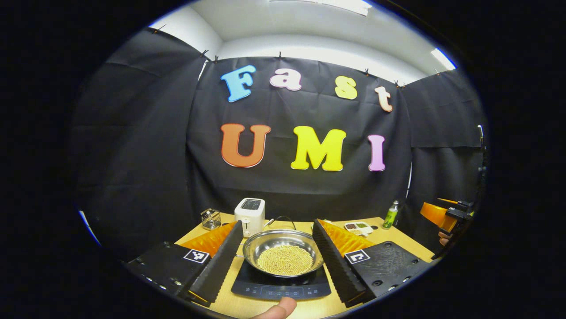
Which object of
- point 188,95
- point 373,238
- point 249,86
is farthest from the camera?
point 249,86

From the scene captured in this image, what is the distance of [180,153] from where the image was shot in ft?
2.253

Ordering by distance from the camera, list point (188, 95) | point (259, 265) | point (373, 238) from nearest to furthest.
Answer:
point (259, 265)
point (373, 238)
point (188, 95)

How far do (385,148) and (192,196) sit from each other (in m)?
1.415

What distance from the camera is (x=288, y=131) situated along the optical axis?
84.8cm

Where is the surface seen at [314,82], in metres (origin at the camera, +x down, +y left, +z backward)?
(-0.642, -0.229, -0.839)

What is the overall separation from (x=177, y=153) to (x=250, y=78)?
744 mm

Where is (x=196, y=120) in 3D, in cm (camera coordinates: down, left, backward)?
(-31.5, 56.7, -78.5)

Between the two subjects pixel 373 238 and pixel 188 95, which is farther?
pixel 188 95

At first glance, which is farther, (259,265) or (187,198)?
(187,198)

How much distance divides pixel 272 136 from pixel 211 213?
59.2 centimetres

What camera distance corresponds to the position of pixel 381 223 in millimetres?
655

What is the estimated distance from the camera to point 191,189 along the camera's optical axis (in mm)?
778

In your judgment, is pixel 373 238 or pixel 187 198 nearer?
pixel 373 238

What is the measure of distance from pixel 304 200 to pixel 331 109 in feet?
2.322

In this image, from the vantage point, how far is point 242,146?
0.834m

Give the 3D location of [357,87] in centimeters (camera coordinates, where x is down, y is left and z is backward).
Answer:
(-66.2, -59.4, -85.0)

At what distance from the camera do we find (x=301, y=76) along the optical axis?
0.832 metres

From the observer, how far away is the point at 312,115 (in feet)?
2.789

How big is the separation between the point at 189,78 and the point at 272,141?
76.7 cm

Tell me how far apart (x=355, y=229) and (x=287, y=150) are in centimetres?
65.5

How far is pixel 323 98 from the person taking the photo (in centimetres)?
84.6

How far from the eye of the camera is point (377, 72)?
0.867 metres
